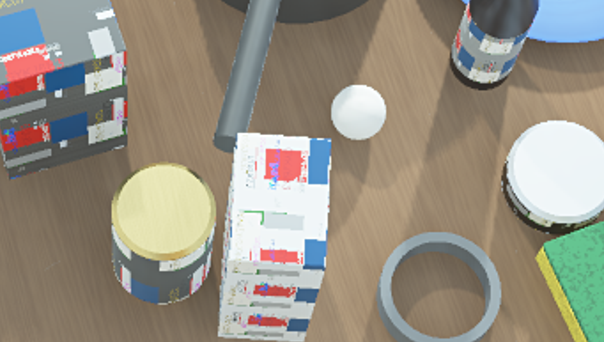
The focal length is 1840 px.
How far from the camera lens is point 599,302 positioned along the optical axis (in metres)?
1.387

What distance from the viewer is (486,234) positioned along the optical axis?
1434 millimetres

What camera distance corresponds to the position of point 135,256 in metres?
1.300

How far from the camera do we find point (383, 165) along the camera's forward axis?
144.8cm

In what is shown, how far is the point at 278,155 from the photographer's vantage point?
1250mm

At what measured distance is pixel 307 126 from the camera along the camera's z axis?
1.455 meters

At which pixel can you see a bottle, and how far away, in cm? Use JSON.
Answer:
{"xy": [496, 23], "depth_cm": 137.3}
